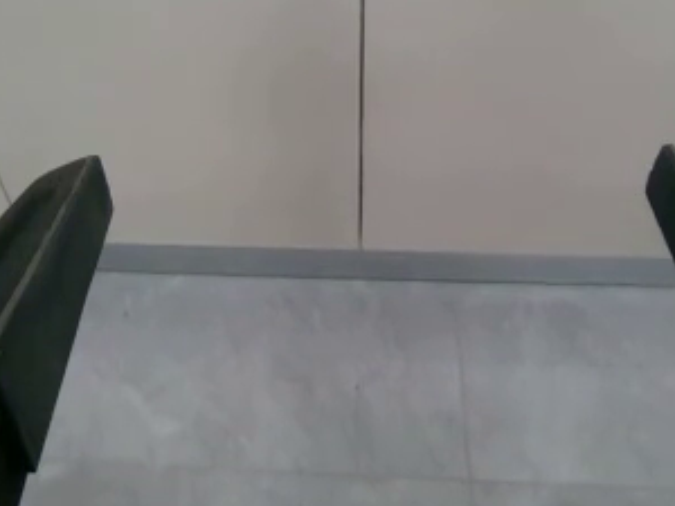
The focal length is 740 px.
<question>Say the depth of pixel column 156, row 466. Use meters.</question>
<answer>0.846</answer>
<question>Which is more close to camera, pixel column 160, row 336 or pixel column 154, row 115?</question>
<answer>pixel column 154, row 115</answer>
<question>Which one is more in the foreground, pixel column 628, row 55 or pixel column 671, row 387?</question>
<answer>pixel column 628, row 55</answer>
<question>Tell me the distance from the viewpoint to pixel column 345, row 464. Use meters.</question>
<answer>0.844</answer>
<question>How far off is pixel column 421, row 282 from whoever took this picture? Use meters.</question>
<answer>1.009</answer>
